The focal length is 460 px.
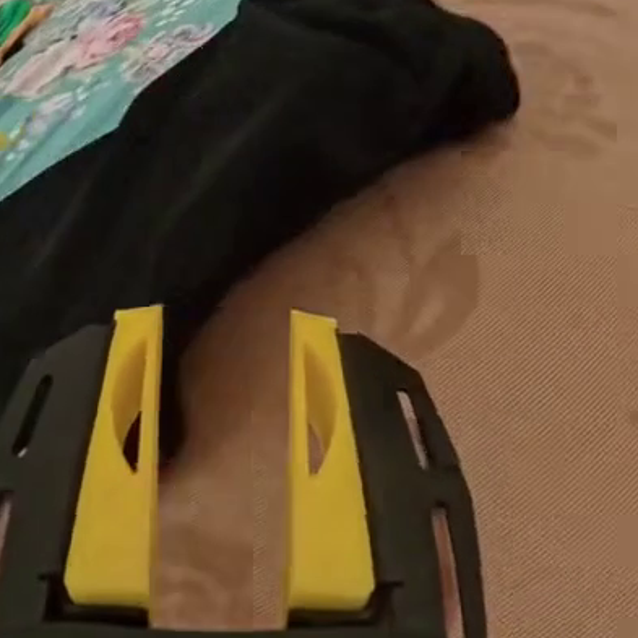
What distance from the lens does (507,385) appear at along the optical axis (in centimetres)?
19.0

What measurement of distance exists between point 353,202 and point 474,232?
68 mm

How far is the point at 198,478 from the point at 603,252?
0.22 m

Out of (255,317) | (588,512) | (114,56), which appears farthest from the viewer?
(114,56)

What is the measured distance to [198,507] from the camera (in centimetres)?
19.0

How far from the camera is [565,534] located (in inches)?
6.16

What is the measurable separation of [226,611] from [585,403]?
0.17 meters

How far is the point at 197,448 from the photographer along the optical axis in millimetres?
204

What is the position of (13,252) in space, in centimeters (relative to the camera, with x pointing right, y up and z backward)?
(-21.9, 5.0, -27.8)

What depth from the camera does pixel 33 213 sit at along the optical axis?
0.969 ft

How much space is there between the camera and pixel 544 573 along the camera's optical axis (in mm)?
151

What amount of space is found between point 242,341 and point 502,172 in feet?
0.56

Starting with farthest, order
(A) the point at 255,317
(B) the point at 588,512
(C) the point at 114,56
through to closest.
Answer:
1. (C) the point at 114,56
2. (A) the point at 255,317
3. (B) the point at 588,512

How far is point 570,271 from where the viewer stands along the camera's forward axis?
0.21 meters

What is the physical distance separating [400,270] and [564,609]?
0.542 ft

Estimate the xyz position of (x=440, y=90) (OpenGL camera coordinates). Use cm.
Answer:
(6.8, 11.6, -22.1)

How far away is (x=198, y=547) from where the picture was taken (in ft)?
0.59

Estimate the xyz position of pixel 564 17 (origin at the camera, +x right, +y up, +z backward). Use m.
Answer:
(0.213, 0.235, -0.302)

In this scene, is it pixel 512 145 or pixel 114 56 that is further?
pixel 114 56

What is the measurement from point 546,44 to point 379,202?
0.20m

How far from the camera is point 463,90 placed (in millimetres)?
229

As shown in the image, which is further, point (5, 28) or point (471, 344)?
point (5, 28)

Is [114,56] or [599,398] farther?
[114,56]
